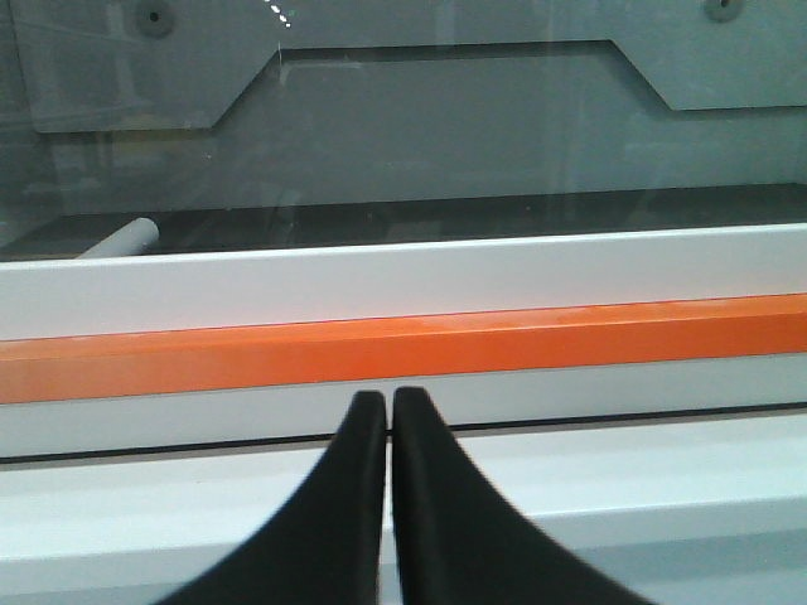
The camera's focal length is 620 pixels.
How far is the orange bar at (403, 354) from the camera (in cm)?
31.5
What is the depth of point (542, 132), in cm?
100.7
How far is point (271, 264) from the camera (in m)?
0.30
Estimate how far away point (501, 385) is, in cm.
32.3
